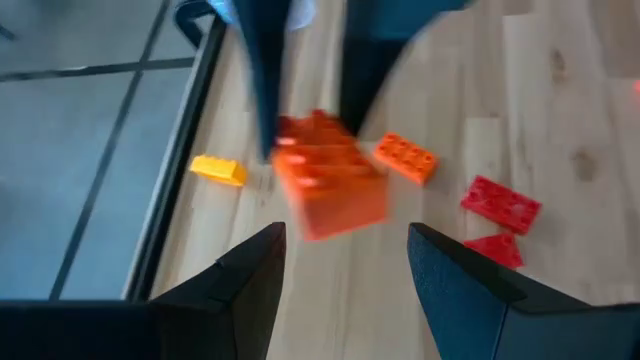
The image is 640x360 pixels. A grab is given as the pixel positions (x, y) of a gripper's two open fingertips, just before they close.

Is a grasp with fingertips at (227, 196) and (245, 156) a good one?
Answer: Yes

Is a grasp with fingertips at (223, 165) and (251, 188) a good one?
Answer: No

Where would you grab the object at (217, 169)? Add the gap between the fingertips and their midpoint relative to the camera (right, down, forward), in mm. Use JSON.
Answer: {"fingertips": [[216, 188], [229, 157]], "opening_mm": 45, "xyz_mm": [-131, -13, 428]}

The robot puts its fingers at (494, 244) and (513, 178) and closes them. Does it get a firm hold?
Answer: No

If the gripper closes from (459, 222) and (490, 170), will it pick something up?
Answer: Yes

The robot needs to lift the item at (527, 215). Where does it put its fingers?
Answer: [[471, 221], [526, 193]]

